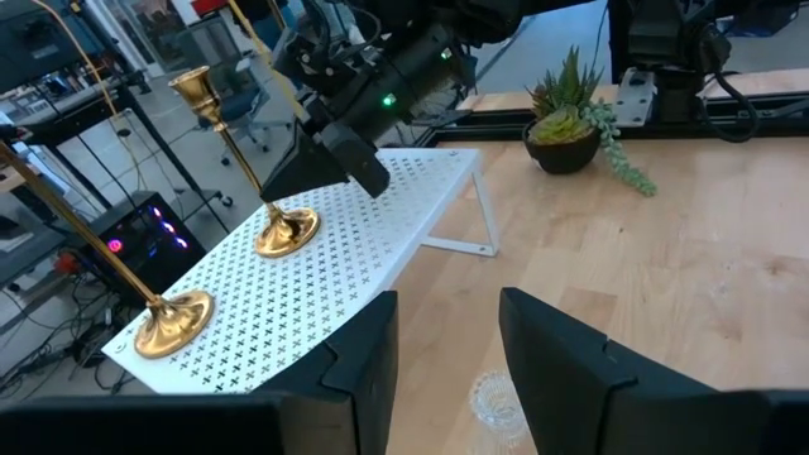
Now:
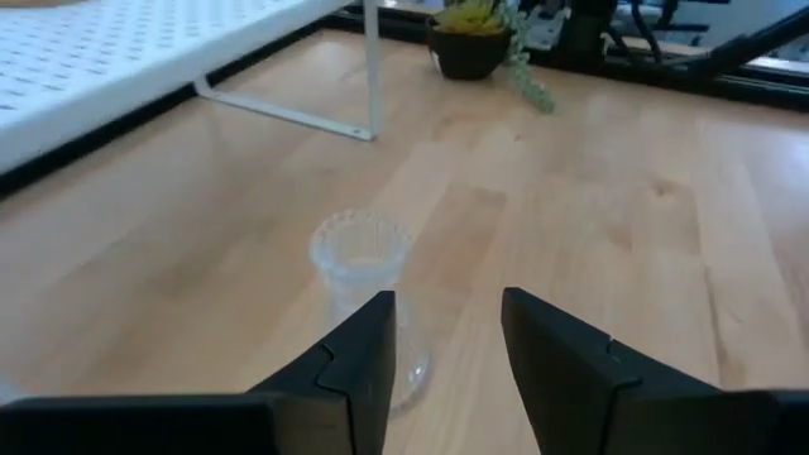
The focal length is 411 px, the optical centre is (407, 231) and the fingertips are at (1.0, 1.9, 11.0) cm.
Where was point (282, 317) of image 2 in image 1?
[453, 427]
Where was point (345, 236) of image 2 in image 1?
[490, 394]
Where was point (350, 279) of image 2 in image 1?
[494, 426]
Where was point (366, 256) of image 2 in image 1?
[502, 402]
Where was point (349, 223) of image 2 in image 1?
[492, 384]
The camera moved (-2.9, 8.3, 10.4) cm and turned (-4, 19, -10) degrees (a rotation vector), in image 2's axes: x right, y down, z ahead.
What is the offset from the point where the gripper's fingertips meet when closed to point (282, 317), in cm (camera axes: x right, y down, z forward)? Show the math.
In image 1: (453, 427)
Lens distortion: small
With the camera's turn undone = (453, 427) rotated by (4, -19, 10) degrees = (284, 391)
Shift in y = 391 - 317 = 74 px
Pixels from centre = 391 - 231 = 160 px
Depth = (focal length * move down - pixels from centre * move ahead) / shift = (411 * 8.3 - 160 * 10.4) / 74 = (3411.3 - 1664) / 74 = 1747.3 / 74 = 23.6 cm
Right of the camera = (x - centre x) * depth / focal length = (282 - 407) * 23.6 / 411 = -7.2 cm
Down from the camera = (y - centre y) * depth / focal length = (317 - 231) * 23.6 / 411 = 4.9 cm
From the fingertips = (right, down, depth) - fingertips = (-7.2, 4.9, 23.6) - (1.0, 1.9, 11.0) = (-8.2, 3.0, 12.6) cm
Between the fingers? no
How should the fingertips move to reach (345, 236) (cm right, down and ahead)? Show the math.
In image 1: (490, 394)
Lens distortion: small
With the camera's turn undone = (490, 394) rotated by (4, -19, 10) degrees = (326, 361)
Shift in y = 361 - 236 = 125 px
Pixels from centre = 361 - 231 = 130 px
Depth = (focal length * move down - pixels from centre * move ahead) / shift = (411 * 8.3 - 130 * 10.4) / 125 = (3411.3 - 1352) / 125 = 2059.3 / 125 = 16.5 cm
Right of the camera = (x - centre x) * depth / focal length = (345 - 407) * 16.5 / 411 = -2.5 cm
Down from the camera = (y - centre y) * depth / focal length = (236 - 231) * 16.5 / 411 = 0.2 cm
From the fingertips = (right, down, depth) - fingertips = (-2.5, 0.2, 16.5) - (1.0, 1.9, 11.0) = (-3.5, -1.7, 5.5) cm
Between the fingers? no
